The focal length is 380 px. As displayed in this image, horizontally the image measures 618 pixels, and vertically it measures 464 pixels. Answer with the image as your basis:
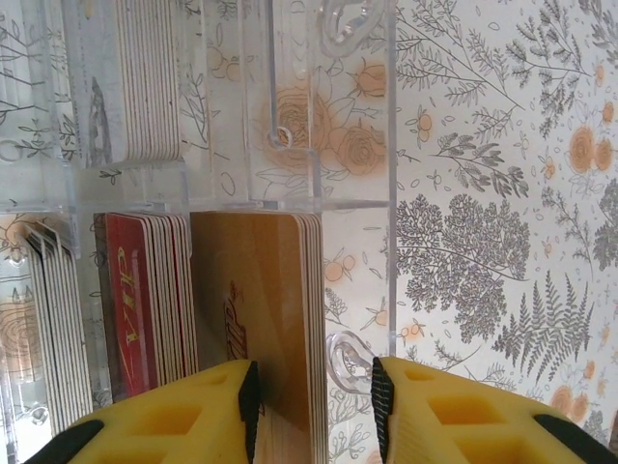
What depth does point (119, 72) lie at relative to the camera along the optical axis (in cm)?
14.6

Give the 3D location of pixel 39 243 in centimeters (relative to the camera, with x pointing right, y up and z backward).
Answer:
(-10.1, -0.4, -13.9)

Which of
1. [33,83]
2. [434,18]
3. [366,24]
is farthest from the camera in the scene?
[434,18]

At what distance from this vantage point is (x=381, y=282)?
0.740ft

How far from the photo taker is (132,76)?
0.487 ft

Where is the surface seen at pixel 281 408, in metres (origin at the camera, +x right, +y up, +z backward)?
(-0.007, -0.041, -0.088)

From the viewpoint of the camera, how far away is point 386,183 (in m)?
0.219

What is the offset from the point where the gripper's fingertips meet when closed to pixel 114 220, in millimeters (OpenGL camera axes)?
(-54, 39, -8)

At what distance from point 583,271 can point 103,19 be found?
412 mm

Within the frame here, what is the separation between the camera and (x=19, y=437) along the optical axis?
0.142 m

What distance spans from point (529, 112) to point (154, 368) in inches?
12.04

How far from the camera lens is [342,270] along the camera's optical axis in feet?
0.687

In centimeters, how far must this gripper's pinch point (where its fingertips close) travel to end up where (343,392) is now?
14.0

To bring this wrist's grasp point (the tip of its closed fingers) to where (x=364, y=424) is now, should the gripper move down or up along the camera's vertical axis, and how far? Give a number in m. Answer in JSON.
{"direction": "down", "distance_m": 0.083}

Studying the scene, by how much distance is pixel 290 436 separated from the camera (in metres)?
0.087

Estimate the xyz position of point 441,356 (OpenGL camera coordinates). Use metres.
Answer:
(0.090, -0.086, -0.260)

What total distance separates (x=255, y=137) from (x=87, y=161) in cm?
7.0

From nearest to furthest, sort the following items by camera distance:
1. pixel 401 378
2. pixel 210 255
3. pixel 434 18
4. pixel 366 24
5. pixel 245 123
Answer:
pixel 401 378
pixel 210 255
pixel 245 123
pixel 366 24
pixel 434 18

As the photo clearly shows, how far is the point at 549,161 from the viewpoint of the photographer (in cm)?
30.3

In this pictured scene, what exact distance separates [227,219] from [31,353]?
0.108 m

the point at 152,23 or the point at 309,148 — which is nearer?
the point at 152,23

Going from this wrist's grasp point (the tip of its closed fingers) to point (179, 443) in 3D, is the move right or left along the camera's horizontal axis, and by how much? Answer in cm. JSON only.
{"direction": "left", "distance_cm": 2.2}

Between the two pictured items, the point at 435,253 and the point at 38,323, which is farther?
the point at 435,253

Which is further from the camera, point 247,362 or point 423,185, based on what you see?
point 423,185

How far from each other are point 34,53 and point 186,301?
11.2 cm

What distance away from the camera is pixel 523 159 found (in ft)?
0.934

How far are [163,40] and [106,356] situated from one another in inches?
5.19
